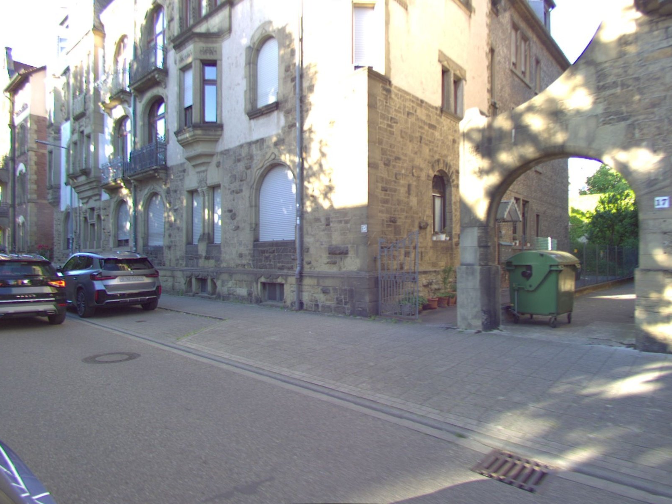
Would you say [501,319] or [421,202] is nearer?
[501,319]

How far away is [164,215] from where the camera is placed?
1611cm

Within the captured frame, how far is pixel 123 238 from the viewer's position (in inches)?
752

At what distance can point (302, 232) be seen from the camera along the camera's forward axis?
10.8 m

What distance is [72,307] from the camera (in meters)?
8.72

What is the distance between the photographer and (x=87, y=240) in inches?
881

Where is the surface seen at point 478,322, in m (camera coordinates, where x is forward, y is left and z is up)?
(7.62, -2.60, -1.25)

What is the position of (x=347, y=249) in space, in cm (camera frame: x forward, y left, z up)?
(975, -27, 5)

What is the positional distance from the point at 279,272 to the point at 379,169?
3865mm

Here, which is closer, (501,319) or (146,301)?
(501,319)

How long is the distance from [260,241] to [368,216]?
4.17 meters

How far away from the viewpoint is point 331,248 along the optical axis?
10.1m

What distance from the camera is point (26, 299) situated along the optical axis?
8.21 meters

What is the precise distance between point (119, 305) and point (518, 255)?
928 cm

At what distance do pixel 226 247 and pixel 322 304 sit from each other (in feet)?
14.9

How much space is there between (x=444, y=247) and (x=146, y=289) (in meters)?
8.23

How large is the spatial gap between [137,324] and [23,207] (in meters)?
28.0

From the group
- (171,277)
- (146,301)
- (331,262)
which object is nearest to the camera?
(331,262)

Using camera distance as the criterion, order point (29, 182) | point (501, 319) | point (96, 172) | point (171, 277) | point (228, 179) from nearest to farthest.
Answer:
point (501, 319) < point (228, 179) < point (171, 277) < point (96, 172) < point (29, 182)

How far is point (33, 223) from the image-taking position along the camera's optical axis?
97.1 feet

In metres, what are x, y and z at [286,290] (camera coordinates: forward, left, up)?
(11.13, 1.31, -0.98)

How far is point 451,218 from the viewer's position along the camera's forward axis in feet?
41.0

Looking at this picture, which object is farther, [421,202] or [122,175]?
[122,175]
